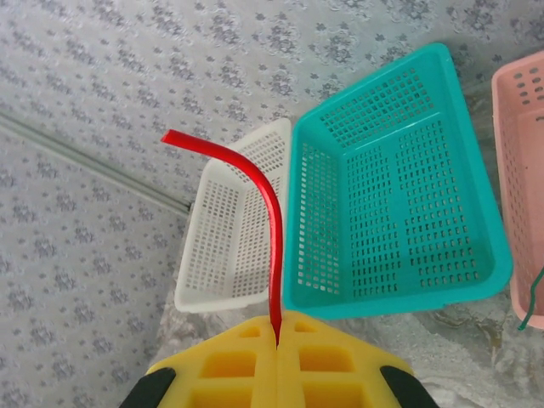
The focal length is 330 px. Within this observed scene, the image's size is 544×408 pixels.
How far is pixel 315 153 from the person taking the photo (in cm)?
58.4

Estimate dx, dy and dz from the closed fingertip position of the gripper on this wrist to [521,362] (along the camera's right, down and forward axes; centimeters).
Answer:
(24.9, 12.4, 23.8)

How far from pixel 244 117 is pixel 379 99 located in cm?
26.0

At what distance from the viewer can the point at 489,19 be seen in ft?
1.408

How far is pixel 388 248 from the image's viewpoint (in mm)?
480

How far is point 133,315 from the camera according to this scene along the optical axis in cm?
84.4

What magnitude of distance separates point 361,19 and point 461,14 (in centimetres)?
12.6

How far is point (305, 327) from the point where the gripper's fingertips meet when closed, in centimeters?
1.4

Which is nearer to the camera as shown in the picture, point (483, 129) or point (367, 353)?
point (367, 353)

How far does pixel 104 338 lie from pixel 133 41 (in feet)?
2.158

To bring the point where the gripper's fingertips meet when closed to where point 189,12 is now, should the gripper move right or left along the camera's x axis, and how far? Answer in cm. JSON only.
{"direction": "left", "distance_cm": 12.2}

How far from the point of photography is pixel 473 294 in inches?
11.53

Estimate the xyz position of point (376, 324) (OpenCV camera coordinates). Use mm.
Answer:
(141, 163, 449)

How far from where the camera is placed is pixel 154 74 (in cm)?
58.4

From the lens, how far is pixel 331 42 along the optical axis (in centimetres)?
48.7

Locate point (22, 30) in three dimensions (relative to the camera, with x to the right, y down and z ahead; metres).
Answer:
(-0.408, -0.284, 0.536)

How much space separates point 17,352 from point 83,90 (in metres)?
0.538

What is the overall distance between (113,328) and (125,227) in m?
0.254

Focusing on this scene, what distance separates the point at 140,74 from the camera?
586 mm

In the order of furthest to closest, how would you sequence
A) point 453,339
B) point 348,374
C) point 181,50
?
1. point 181,50
2. point 453,339
3. point 348,374

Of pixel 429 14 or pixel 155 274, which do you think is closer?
pixel 429 14

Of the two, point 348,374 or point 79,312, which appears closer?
point 348,374

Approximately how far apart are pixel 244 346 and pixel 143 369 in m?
0.906

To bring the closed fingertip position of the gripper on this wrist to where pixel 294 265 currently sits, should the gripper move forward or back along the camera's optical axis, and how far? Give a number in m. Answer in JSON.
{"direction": "forward", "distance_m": 0.367}

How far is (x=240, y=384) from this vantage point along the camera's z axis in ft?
0.195

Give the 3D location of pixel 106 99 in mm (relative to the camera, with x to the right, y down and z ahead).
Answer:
(-331, -208, 655)

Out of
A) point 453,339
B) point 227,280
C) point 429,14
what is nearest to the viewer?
point 453,339
